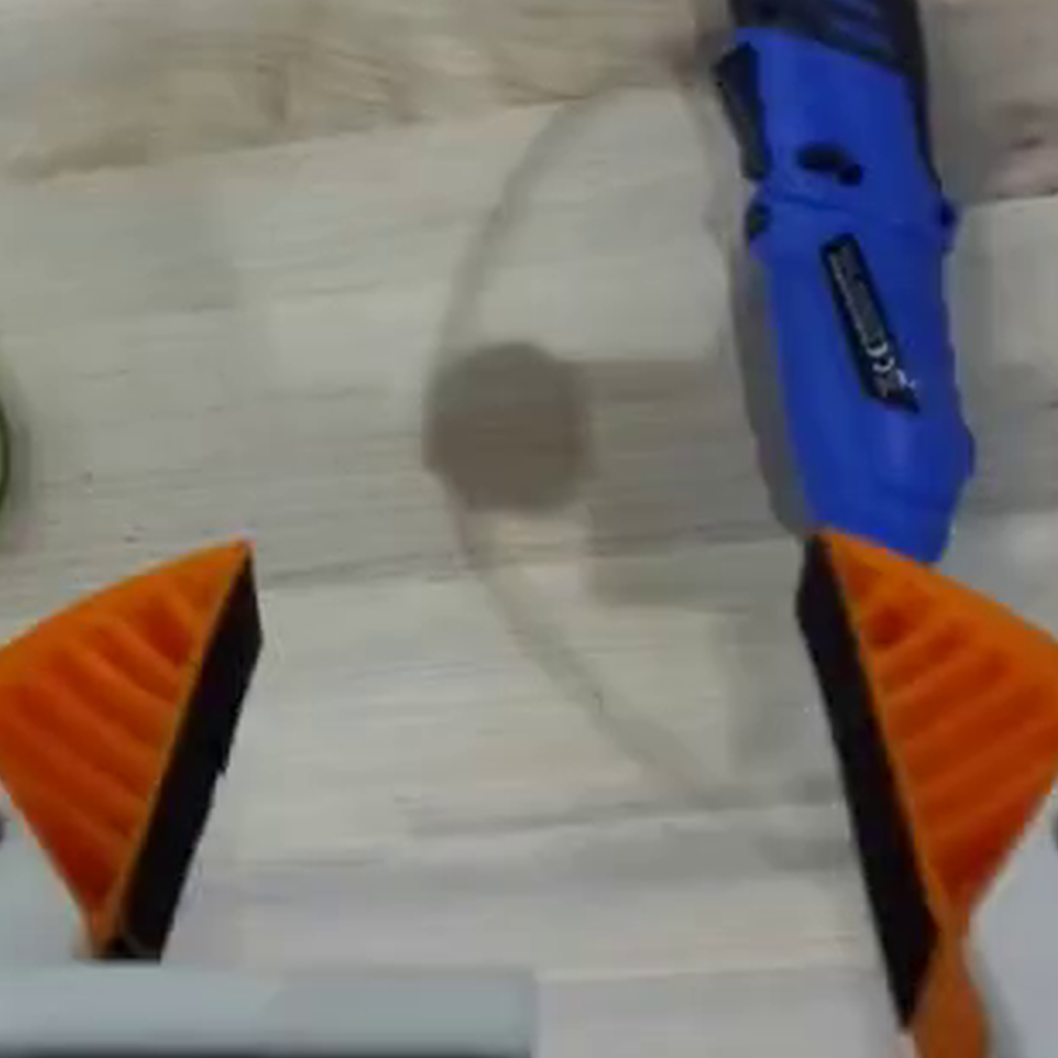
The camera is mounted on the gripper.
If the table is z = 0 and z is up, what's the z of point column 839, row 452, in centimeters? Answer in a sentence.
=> It's 4.2 cm up.
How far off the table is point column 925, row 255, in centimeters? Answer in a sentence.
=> It's 3.5 cm up.
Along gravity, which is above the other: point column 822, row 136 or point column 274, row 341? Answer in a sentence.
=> Point column 822, row 136 is higher.
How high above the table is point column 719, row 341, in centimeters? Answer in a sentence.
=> Its height is 0.0 cm.
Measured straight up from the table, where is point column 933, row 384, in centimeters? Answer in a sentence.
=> It's 4.0 cm up.
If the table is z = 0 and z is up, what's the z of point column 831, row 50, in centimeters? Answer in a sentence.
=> It's 3.7 cm up.
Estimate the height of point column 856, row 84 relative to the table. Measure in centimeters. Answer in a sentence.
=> It's 3.8 cm up.
